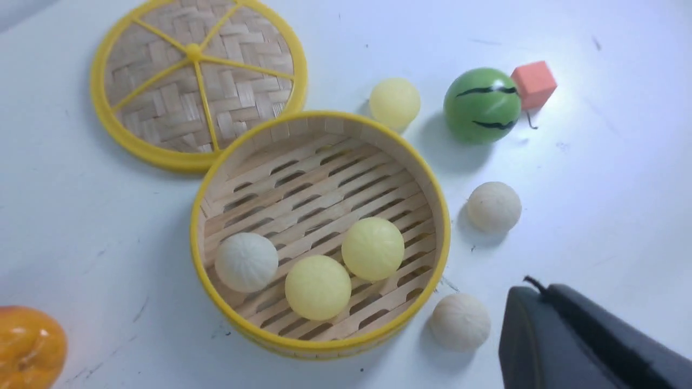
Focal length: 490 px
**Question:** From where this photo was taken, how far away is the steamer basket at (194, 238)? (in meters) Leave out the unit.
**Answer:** 0.399

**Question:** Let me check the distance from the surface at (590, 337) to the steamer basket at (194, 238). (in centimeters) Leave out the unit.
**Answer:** 35.1

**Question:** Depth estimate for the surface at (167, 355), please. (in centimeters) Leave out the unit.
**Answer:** 42.5

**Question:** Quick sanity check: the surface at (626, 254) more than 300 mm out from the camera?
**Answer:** Yes.

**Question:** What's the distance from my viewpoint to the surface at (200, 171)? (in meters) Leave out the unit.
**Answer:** 0.487

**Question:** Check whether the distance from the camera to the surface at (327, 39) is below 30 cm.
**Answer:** No.

